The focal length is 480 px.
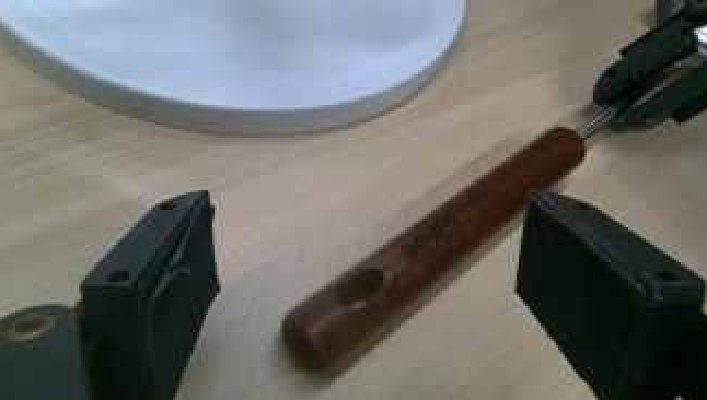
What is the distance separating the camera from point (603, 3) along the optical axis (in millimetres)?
262

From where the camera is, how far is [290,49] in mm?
161

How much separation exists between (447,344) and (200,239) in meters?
0.082

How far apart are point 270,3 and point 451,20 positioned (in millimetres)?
75

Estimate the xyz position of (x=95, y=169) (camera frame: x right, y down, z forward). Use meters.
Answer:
(-0.074, -0.009, 0.129)

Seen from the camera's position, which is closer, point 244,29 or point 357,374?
point 357,374

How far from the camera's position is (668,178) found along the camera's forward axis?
0.203 meters

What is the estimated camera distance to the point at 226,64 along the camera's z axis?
0.489 ft

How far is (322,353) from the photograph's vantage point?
0.115 m

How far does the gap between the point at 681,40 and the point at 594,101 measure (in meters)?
0.040

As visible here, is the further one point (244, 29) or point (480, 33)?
point (480, 33)

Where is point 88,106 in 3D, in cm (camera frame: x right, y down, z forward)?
(-8.1, -2.9, 13.8)

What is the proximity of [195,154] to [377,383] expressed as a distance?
84 millimetres

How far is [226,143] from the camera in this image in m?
0.147

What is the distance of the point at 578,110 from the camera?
8.21 inches

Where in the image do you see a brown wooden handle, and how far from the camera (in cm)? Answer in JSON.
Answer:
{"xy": [438, 243], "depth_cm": 13.8}

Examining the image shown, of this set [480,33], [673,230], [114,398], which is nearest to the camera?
[114,398]

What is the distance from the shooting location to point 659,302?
0.214ft
